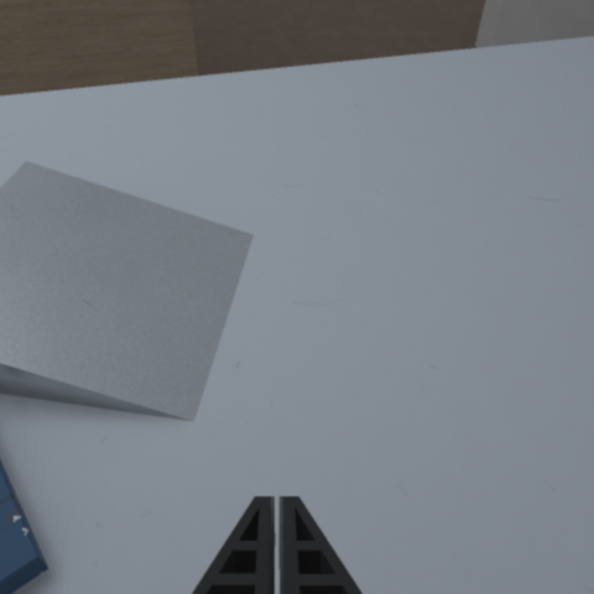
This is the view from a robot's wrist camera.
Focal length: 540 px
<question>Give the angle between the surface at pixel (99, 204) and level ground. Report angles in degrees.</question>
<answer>16</answer>
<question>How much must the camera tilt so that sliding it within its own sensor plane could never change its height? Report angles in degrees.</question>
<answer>46</answer>
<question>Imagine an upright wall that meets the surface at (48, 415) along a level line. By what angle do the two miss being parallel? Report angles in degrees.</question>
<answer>90</answer>
